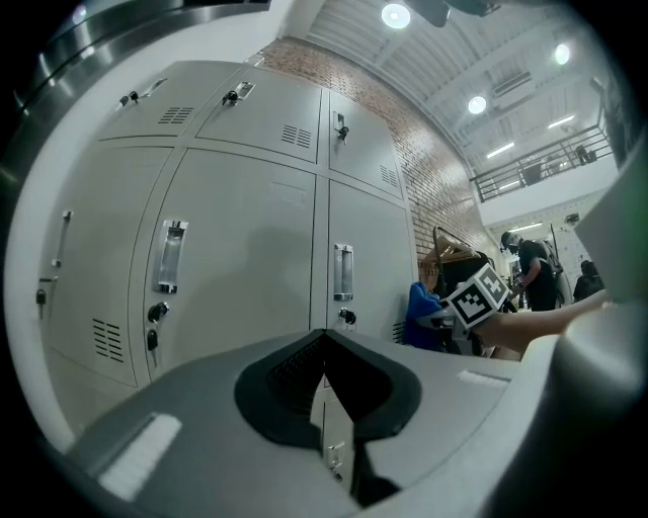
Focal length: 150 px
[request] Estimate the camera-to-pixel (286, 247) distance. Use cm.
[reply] 24.9 cm.
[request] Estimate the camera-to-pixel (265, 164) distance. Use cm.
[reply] 25.6 cm.
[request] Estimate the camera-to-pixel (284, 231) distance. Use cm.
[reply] 25.2 cm.
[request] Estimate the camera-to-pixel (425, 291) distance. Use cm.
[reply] 30.3 cm.
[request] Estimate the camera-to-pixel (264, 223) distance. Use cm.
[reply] 24.0 cm.
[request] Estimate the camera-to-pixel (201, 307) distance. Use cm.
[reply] 17.9 cm.
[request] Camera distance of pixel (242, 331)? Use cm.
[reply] 19.8 cm.
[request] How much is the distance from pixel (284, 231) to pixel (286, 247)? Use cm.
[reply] 2.8 cm.
